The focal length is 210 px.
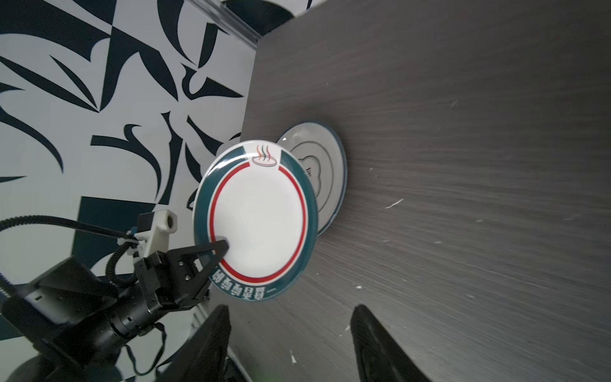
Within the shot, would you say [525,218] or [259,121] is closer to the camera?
[525,218]

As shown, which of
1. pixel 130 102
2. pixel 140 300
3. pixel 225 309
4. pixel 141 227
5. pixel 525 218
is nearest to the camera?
pixel 225 309

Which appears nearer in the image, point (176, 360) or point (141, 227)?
point (176, 360)

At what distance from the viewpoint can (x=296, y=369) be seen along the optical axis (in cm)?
35.1

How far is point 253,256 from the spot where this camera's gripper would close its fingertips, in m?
0.22

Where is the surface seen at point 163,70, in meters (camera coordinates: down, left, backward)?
(-0.268, 0.299, -0.497)

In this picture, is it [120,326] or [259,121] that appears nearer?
[120,326]

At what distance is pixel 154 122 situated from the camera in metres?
0.50

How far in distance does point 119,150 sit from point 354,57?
50.7 cm

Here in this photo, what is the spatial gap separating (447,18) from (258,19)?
1.491 ft

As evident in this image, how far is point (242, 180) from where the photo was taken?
0.31 m

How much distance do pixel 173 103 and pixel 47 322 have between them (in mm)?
446

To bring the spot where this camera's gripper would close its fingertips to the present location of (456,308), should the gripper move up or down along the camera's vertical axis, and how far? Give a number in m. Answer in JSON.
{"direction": "down", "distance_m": 0.060}

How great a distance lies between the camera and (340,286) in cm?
31.4

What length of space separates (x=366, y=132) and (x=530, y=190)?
182mm

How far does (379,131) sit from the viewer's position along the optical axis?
0.988 feet

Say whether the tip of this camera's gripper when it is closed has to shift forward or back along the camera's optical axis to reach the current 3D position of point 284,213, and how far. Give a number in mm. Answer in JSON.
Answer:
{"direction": "forward", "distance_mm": 193}

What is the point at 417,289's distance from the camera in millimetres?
245

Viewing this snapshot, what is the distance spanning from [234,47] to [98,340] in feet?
2.12

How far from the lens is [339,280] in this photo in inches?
12.49

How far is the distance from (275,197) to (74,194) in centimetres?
43.6

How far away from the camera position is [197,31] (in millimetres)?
530

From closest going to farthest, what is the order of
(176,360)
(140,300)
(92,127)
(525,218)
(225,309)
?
(176,360), (225,309), (525,218), (140,300), (92,127)

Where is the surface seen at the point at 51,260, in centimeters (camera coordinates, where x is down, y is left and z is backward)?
(12.5, 48.0, -42.5)

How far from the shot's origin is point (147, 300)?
25.0 centimetres

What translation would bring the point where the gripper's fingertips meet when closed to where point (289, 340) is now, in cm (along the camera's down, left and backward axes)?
(18.7, 0.2, -27.5)

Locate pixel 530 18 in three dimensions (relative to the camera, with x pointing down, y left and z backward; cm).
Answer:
(-15.8, -23.1, -20.7)
